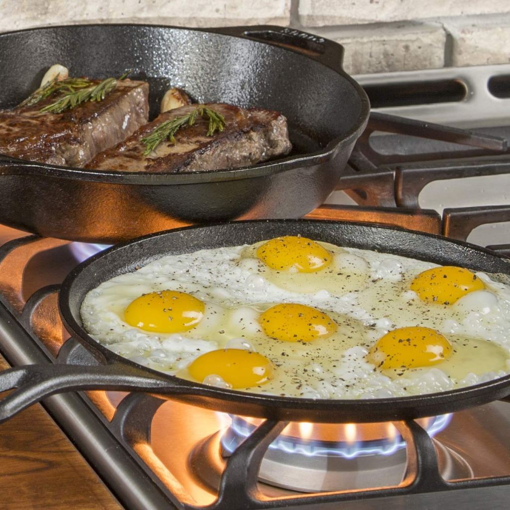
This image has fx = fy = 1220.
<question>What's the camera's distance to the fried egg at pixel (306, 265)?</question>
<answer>0.677 meters</answer>
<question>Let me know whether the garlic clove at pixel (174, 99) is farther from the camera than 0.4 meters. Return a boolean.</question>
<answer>True</answer>
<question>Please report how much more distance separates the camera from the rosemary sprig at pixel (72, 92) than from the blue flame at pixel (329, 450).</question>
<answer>0.247 meters</answer>
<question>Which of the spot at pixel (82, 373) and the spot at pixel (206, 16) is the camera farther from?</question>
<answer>The spot at pixel (206, 16)</answer>
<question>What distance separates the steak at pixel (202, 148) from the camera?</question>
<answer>0.764 meters</answer>
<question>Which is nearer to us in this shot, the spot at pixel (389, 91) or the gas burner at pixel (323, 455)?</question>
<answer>The gas burner at pixel (323, 455)</answer>
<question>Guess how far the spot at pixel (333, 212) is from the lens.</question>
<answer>0.777 meters</answer>
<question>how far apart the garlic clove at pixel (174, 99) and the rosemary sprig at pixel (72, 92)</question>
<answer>0.079 meters</answer>
